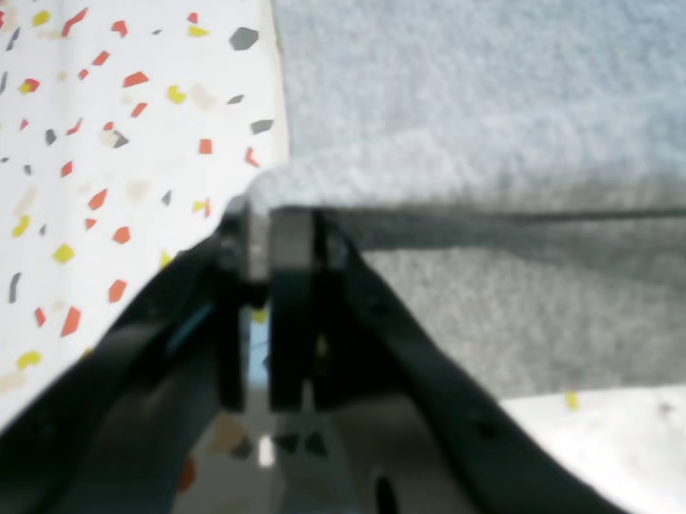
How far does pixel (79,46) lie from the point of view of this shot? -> 10.3 inches.
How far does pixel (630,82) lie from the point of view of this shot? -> 7.4 inches.
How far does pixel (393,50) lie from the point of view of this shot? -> 8.4 inches.
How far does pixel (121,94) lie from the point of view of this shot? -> 9.5 inches.
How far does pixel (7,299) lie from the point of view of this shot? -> 8.5 inches.
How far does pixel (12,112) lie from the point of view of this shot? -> 10.1 inches.
